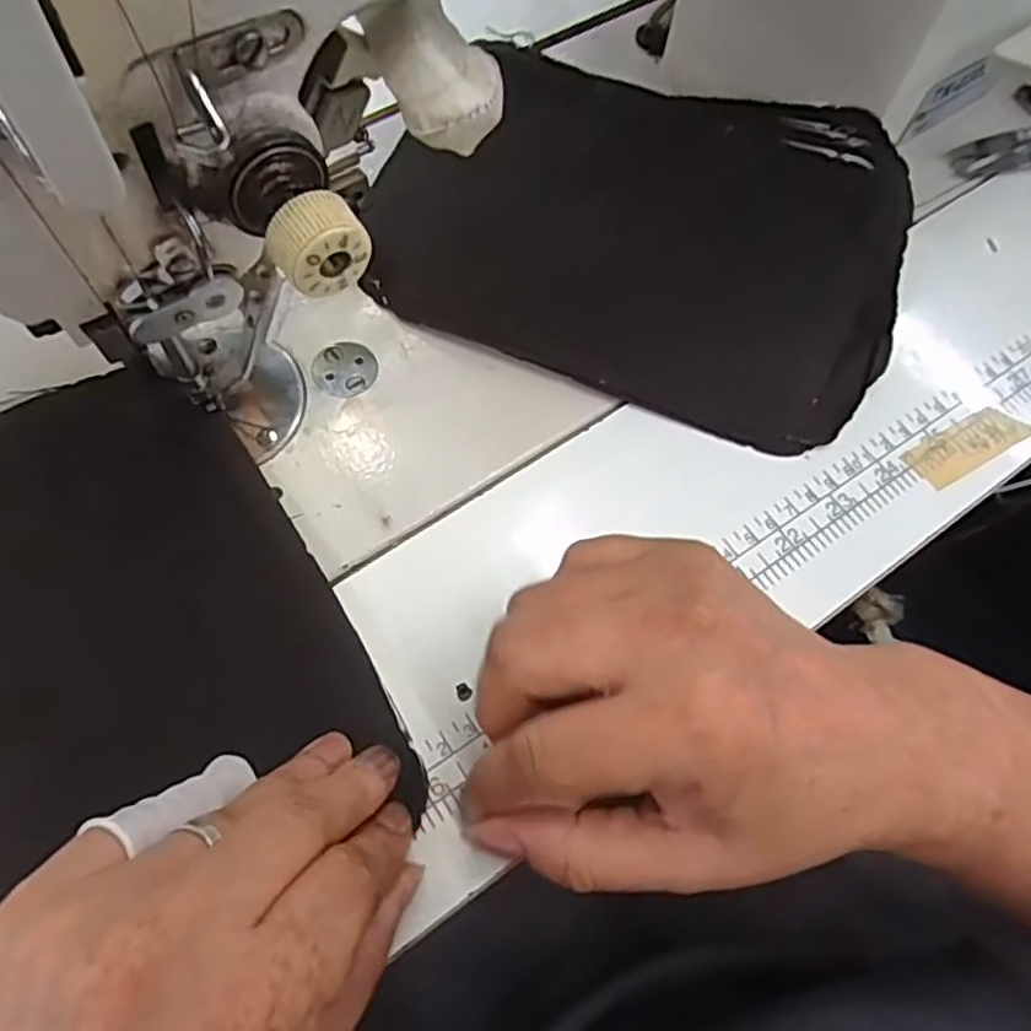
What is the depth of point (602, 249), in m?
0.289
